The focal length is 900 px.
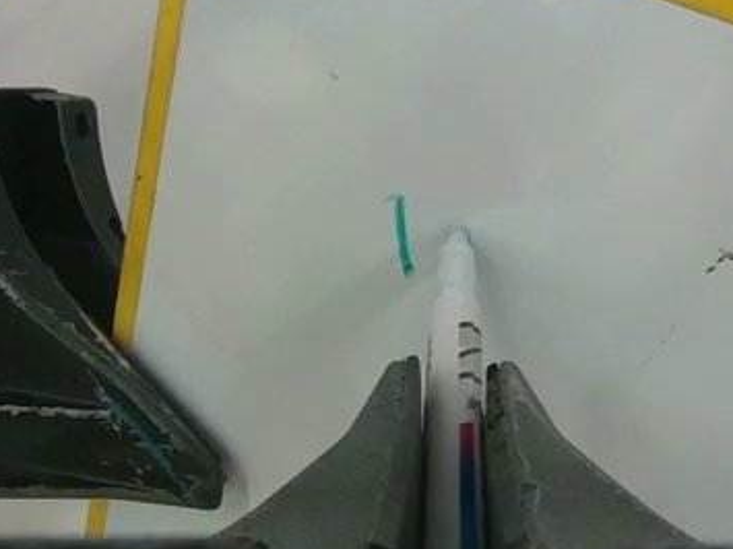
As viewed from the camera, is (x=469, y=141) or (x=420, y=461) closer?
(x=420, y=461)

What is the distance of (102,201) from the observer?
0.275m

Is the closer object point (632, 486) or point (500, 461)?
point (500, 461)

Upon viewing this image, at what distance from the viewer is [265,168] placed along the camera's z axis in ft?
0.712

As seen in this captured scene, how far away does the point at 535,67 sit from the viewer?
0.605ft

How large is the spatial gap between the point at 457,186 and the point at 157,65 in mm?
77

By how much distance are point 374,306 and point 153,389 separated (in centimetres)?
6.6

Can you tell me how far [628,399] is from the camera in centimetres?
19.7

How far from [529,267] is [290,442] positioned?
83 millimetres

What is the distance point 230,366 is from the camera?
239 millimetres

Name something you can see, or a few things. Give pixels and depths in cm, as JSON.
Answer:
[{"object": "marker", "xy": [449, 320], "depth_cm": 15.8}, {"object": "short green stroke", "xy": [399, 234], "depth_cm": 21.0}]

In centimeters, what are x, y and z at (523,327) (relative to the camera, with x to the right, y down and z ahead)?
(3.6, 1.2, 20.2)

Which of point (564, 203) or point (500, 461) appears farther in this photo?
point (564, 203)

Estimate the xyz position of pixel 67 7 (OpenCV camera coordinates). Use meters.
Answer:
(-0.161, -0.145, 0.505)

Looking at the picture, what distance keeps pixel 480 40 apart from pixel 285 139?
0.173 feet

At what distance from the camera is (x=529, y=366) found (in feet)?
0.668

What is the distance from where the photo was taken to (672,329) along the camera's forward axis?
189mm

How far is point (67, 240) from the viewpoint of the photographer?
268 mm
